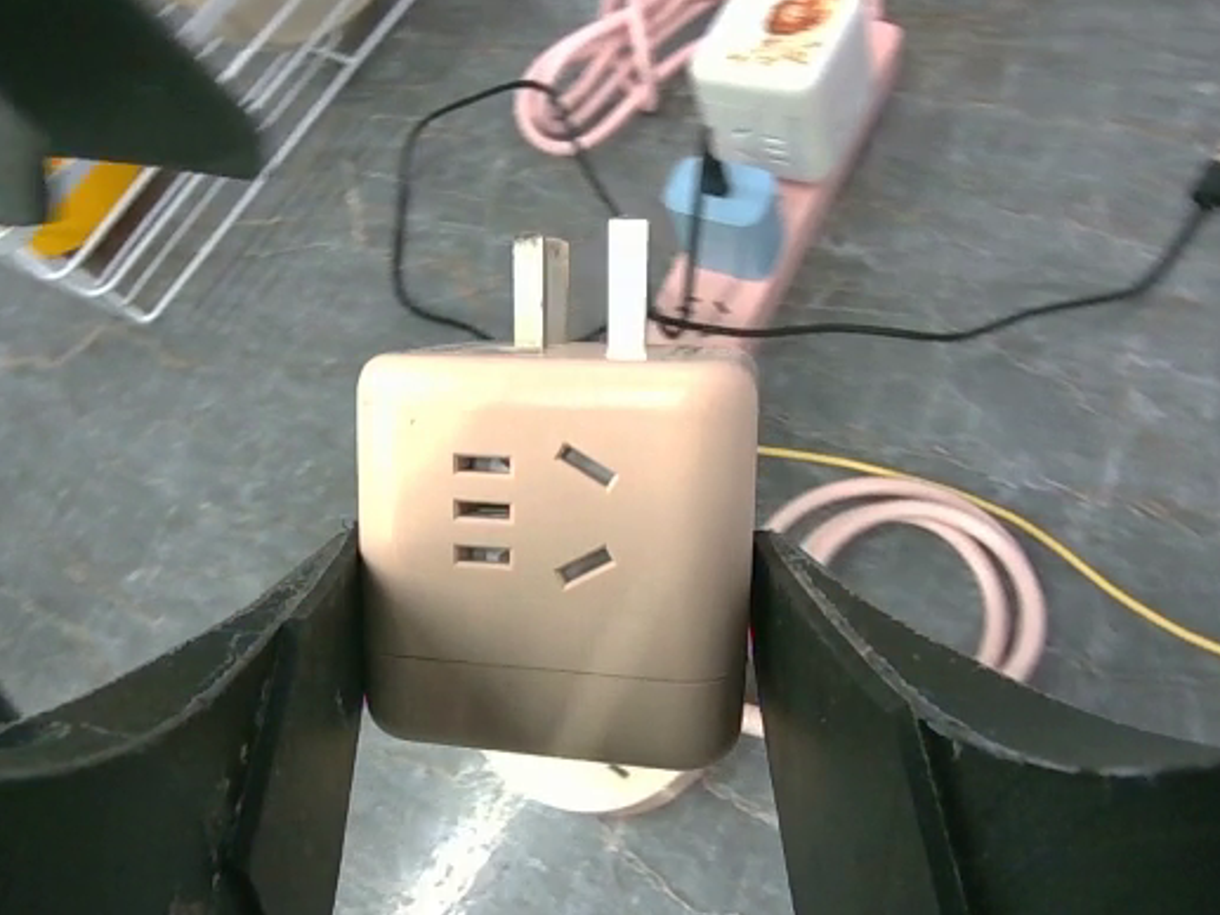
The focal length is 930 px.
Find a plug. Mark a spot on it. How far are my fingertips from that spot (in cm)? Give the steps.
Where the fingertips would meet: pixel (564, 560), depth: about 14.9 cm
Plug: pixel (558, 489), depth: about 12.4 cm
Forward = object depth - fingertip depth = 12.4 - 14.9 = -2.5 cm
Right of the fingertips: about -0.1 cm
Down from the fingertips: about -1.3 cm
Straight-line distance = sqrt(forward^2 + right^2 + down^2) = sqrt((-2.5)^2 + (-0.1)^2 + (-1.3)^2) = 2.8 cm
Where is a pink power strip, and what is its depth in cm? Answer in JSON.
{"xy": [730, 300], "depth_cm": 39.2}
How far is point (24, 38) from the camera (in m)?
0.208
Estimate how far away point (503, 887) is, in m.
0.351
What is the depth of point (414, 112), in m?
0.536
